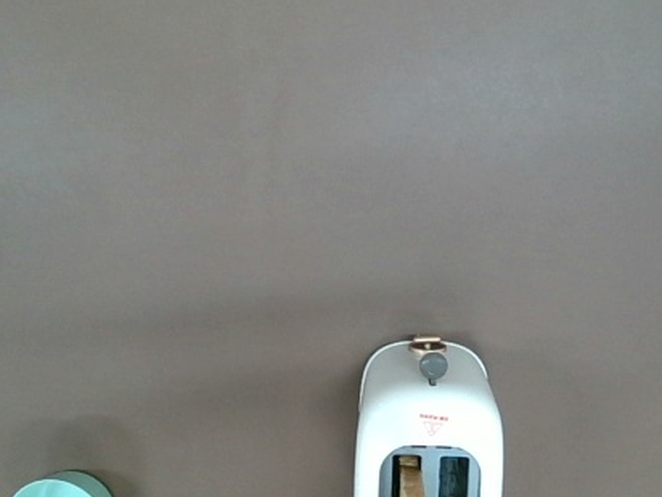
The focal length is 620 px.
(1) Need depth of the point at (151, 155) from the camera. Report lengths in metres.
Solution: Roughly 0.689 metres from the viewpoint.
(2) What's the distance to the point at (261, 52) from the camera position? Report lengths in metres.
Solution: Its depth is about 0.662 metres.
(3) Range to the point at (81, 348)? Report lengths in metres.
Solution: I'd estimate 0.727 metres.
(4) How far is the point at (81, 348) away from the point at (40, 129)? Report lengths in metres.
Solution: My estimate is 0.244 metres.
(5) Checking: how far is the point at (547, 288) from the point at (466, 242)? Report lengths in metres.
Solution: roughly 0.100 metres
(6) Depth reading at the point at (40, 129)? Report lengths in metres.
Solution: Approximately 0.702 metres.
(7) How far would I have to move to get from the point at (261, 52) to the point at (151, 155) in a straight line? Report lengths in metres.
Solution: Roughly 0.159 metres.
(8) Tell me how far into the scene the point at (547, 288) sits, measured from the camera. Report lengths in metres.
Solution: Close to 0.650 metres.
